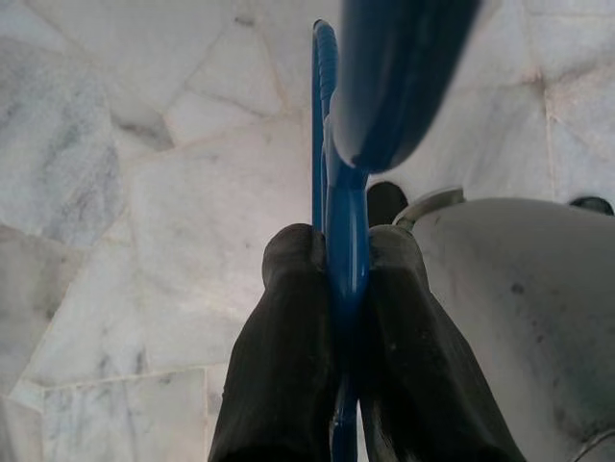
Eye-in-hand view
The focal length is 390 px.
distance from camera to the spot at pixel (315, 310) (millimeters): 66
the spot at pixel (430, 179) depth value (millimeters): 597
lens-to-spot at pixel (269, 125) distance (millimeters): 623
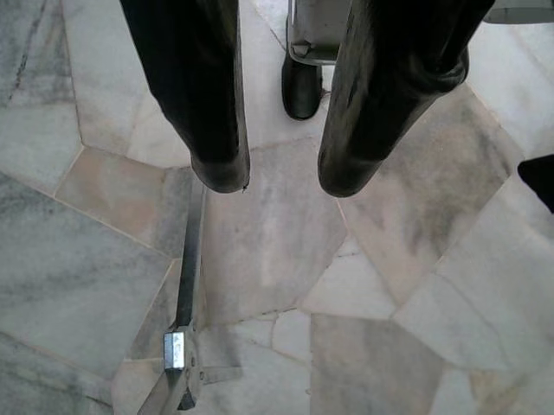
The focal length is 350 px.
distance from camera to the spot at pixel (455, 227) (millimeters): 667
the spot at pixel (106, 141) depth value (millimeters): 640
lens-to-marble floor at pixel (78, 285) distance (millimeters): 651
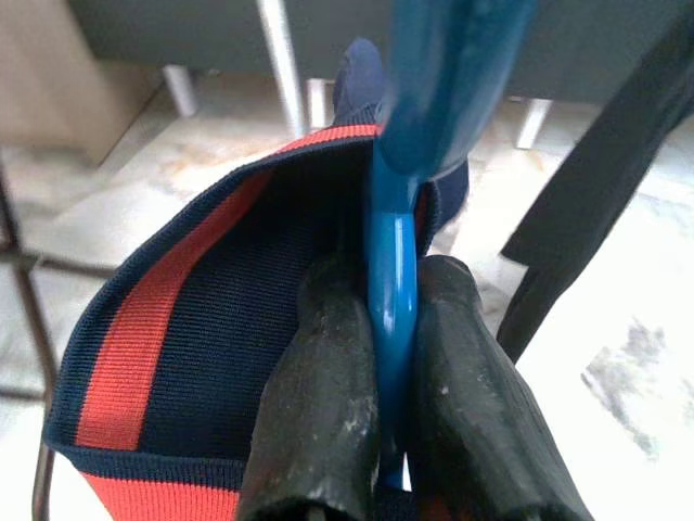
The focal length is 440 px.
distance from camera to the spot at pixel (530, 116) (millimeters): 1176
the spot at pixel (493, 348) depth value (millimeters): 64
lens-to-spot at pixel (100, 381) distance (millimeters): 91
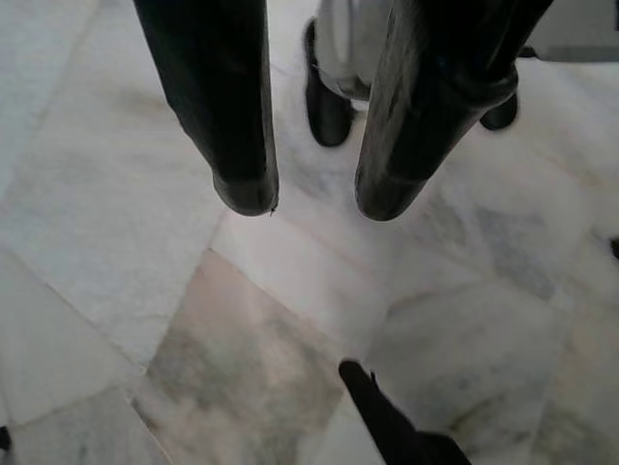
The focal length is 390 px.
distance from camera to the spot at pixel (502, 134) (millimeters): 615
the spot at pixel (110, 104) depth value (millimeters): 608
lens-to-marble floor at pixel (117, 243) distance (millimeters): 610
